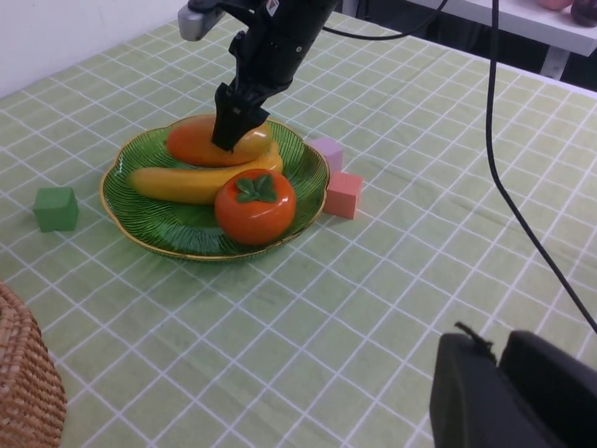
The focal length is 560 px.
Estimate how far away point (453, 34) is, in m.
1.302
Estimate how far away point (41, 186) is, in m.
0.701
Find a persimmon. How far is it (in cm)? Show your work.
Location: (255, 207)
Endpoints: (214, 207), (295, 207)
Span in pixels = 295 - 214 = 81 px
Actual span ≈ 8.8 cm
Distance = focal length * actual span / span in pixels = 560 * 8.8 / 81 = 60.8 cm
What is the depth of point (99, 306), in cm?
56.1
